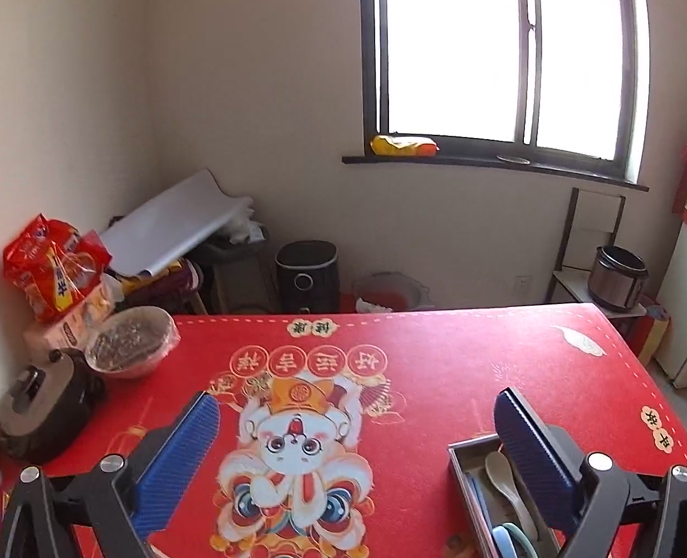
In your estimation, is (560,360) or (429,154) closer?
(560,360)

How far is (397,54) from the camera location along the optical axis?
3.764 ft

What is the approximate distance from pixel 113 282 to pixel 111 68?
76.7 cm

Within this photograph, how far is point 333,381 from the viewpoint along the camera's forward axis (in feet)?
1.848

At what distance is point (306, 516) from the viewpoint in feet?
1.167

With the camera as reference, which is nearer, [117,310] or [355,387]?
[355,387]

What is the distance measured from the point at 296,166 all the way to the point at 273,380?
930 millimetres

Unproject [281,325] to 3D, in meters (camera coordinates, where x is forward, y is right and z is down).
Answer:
(0.702, -0.129, 0.096)

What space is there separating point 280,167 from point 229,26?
0.629m

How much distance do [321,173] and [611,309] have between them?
135.0 centimetres

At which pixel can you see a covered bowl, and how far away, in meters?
(132, 341), 0.557 meters

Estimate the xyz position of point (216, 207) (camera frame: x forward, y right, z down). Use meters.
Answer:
(1.183, -0.467, -0.265)

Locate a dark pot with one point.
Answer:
[46,416]

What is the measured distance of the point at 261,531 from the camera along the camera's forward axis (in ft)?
1.096

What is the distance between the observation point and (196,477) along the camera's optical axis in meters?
0.397

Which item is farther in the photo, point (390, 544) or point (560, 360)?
point (560, 360)

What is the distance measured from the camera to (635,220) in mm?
1298

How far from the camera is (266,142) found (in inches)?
48.04

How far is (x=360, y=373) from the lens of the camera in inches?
22.84
